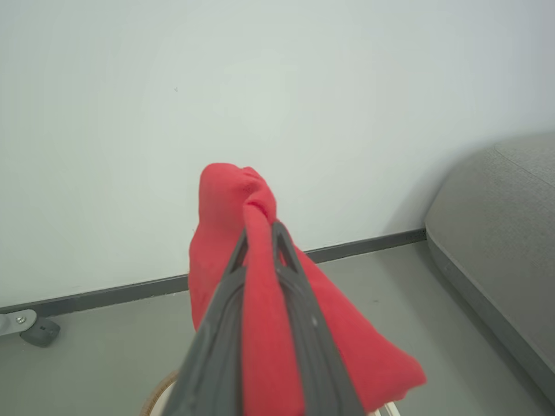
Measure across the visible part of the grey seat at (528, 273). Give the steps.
Physical size ≈ 41.4 cm
Endpoints: (528, 137), (528, 372)
Size in pixels = 372 - 137 = 235 px
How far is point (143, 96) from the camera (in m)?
0.363
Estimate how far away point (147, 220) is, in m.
0.490
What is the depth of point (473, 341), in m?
0.546
